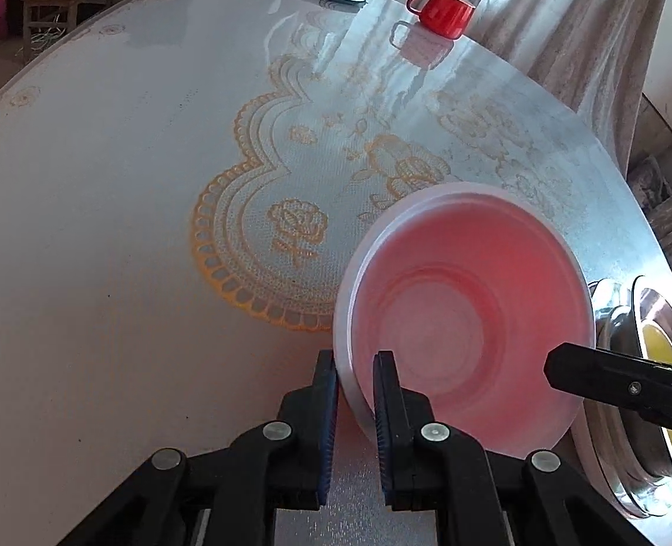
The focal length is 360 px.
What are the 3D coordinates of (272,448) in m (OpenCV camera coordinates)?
(-0.015, 0.039, 0.073)

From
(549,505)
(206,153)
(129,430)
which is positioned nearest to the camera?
(549,505)

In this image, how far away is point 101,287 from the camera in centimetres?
13.1

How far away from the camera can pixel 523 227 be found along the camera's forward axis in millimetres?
141

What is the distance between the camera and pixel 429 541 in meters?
0.12

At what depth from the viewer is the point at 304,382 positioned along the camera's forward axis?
14.6 cm

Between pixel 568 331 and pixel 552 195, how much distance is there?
0.28m

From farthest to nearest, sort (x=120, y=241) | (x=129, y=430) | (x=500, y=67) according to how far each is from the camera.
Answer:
1. (x=500, y=67)
2. (x=120, y=241)
3. (x=129, y=430)

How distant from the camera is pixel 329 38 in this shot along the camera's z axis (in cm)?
33.8

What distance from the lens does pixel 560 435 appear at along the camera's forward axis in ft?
0.37

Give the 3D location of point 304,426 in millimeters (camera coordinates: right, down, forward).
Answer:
(-8, 38, 84)

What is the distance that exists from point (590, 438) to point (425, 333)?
0.401 feet

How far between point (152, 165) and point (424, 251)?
5.79 inches

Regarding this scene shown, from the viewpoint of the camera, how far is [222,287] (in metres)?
0.15

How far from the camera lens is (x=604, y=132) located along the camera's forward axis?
1.42m

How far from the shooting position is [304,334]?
157 millimetres

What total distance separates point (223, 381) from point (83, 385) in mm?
58

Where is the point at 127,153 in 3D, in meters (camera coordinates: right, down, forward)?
(-0.117, -0.065, 0.168)

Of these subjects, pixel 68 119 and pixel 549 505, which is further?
pixel 68 119

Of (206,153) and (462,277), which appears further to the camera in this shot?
(206,153)

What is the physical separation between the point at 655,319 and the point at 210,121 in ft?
1.13

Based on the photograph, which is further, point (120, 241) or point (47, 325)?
point (120, 241)

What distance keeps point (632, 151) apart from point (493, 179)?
2.65m
